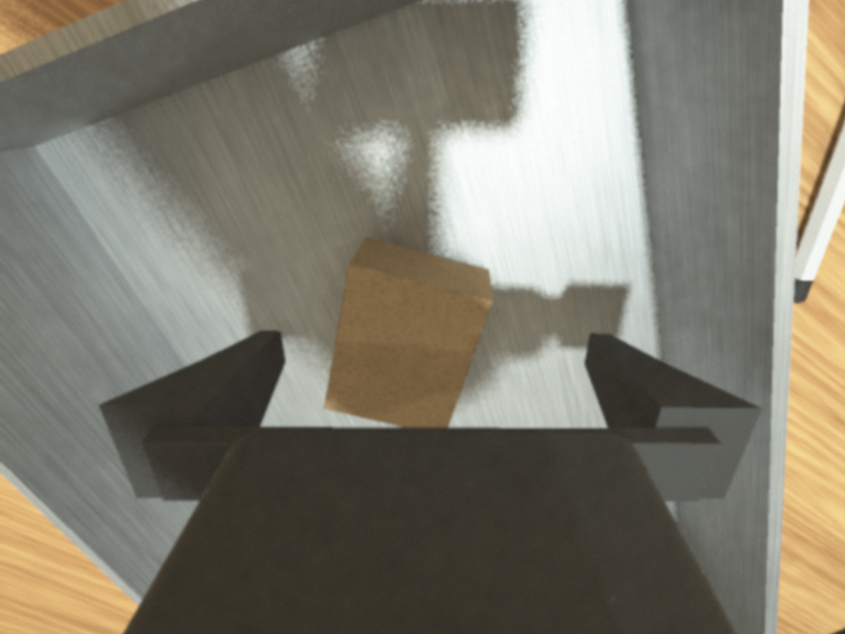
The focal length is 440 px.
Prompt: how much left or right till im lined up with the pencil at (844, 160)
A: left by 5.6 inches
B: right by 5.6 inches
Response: B

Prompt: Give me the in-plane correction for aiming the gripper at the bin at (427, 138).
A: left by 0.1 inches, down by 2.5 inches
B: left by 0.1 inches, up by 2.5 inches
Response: B

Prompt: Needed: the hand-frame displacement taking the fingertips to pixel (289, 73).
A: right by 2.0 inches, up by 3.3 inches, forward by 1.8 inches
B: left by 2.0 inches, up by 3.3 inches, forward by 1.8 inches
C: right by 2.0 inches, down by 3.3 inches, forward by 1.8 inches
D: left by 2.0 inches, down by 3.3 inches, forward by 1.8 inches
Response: B

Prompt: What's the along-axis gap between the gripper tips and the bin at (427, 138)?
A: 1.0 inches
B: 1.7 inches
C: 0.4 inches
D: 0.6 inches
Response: B

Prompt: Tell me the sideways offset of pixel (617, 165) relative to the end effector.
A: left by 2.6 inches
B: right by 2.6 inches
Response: B

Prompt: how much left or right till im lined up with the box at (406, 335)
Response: Left by 0.4 inches

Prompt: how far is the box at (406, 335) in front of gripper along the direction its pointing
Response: 0.5 inches

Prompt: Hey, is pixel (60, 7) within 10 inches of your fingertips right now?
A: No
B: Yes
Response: B

